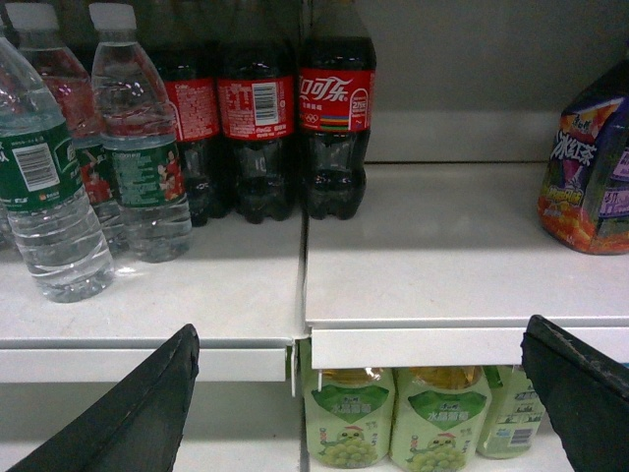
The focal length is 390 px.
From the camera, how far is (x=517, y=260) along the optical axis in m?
0.37

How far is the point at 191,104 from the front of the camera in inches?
14.88

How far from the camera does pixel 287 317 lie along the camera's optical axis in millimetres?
314

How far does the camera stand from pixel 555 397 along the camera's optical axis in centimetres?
8.9

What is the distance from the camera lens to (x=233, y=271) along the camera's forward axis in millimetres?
364

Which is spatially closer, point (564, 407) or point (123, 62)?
point (564, 407)

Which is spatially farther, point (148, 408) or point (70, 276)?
point (70, 276)

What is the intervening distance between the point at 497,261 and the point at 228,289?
25.1 cm

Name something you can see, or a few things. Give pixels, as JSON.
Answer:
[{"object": "water", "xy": [50, 206]}]

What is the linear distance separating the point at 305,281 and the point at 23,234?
0.734 feet

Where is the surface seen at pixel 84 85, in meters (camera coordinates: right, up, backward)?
(-0.197, 0.132, -0.323)

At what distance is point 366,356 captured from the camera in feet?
0.97

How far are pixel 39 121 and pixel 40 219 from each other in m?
0.07

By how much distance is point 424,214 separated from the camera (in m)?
0.46

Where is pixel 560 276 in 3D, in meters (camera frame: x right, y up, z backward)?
(0.214, -0.029, -0.348)

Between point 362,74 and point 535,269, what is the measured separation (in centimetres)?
24.4

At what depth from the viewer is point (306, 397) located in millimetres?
385

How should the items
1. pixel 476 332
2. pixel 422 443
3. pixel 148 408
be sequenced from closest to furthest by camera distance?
pixel 148 408
pixel 476 332
pixel 422 443
